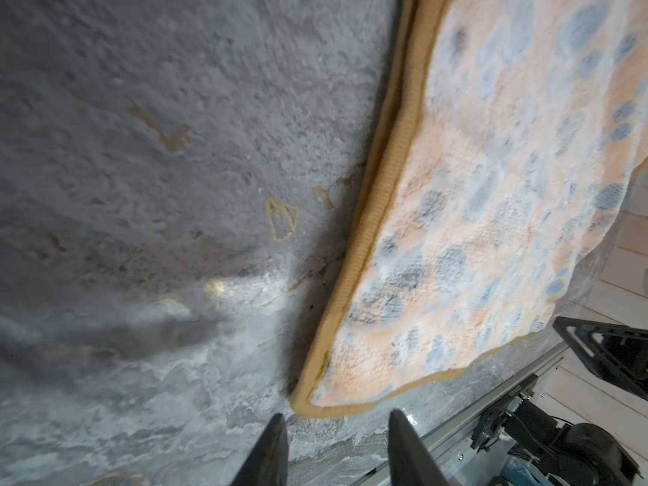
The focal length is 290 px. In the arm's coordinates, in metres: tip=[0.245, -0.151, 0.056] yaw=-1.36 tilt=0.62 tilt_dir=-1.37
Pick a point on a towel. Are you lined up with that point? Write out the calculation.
Towel: at (512, 200)
Going straight down, the gripper lands at: (274, 346)
Error right in the picture ≈ 0.148 m
Error up in the picture ≈ 0.043 m
Picture right, in the arm's axes = (cos(yaw), sin(yaw)) = (cos(-1.36), sin(-1.36)) = (0.209, -0.978)
Picture up, in the arm's axes = (-sin(yaw), cos(yaw)) = (0.978, 0.209)
Move = error right × picture right + error up × picture up = 0.148 × (0.209, -0.978) + 0.043 × (0.978, 0.209) = (0.073, -0.136) m
New position = tip + move = (0.245, -0.151) + (0.073, -0.136) = (0.318, -0.287) m
Distance to move = √(0.073² + (-0.136)²) = 0.154 m
Lined up (within 0.02 m)? 0.154 ≥ 0.02, so no
